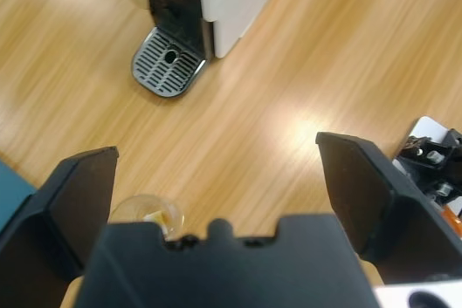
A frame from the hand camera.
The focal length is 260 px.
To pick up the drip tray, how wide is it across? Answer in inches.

3.3 inches.

